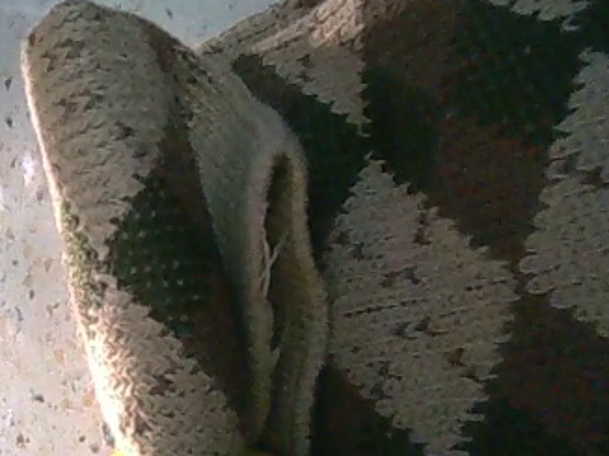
Estimate depth: point 90,455. Answer: 0.125 m
At what distance from the camera does point 390,274 appear? Answer: 0.088 m
Which of these is closer to the viewer: point 8,281 or point 233,114? Answer: Point 233,114
How far is point 183,317 from where the picture was taken? Answer: 0.074 m
Looking at this photo, what's the depth of point 62,313? Answer: 0.131 m
From this vantage point, how far off is point 321,174? Answer: 0.094 m
how far apart point 62,313 and point 390,274 Answer: 0.071 m
